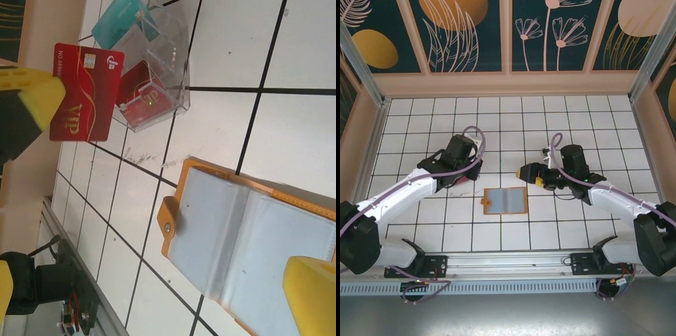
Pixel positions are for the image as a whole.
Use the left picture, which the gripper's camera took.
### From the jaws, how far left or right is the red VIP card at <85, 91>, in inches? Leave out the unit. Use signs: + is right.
-1.9

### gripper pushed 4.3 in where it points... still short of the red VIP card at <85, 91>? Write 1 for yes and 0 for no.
1

